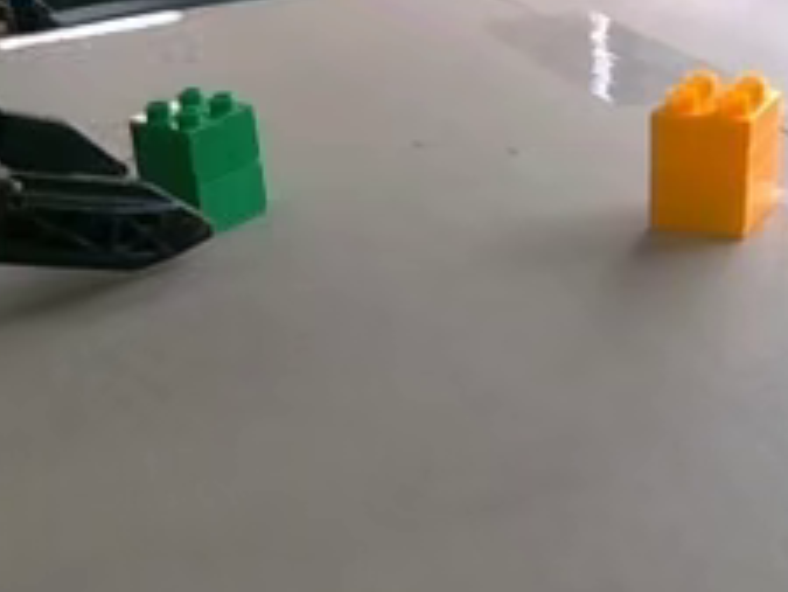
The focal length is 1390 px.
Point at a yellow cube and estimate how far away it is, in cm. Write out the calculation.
Location: (716, 134)
Edge pixels: (713, 236), (719, 78)
Size in pixels = √((719 − 713)² + (236 − 78)²) = 158 px
True size ≈ 5.0 cm
Depth = focal length × true size / size in pixels = 1390 × 5.0 / 158 = 44.0 cm
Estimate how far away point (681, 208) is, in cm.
42.1
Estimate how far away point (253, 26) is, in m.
0.748
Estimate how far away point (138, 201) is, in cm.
43.8
